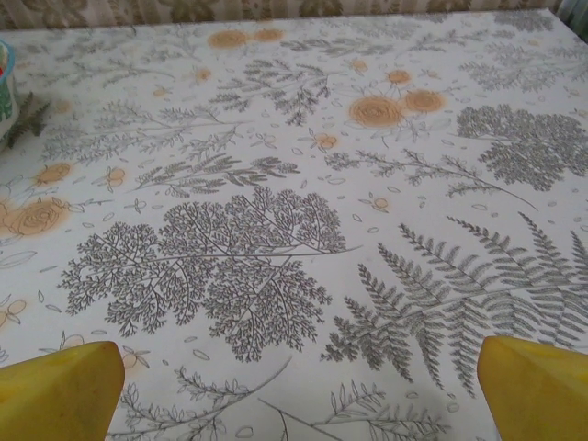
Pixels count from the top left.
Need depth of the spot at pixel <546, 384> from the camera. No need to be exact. Around 3 in.
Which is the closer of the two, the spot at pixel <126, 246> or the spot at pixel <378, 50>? Should be the spot at pixel <126, 246>.
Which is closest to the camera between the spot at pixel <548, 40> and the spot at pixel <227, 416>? Closer: the spot at pixel <227, 416>
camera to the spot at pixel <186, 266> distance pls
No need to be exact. Its depth is about 8 in.
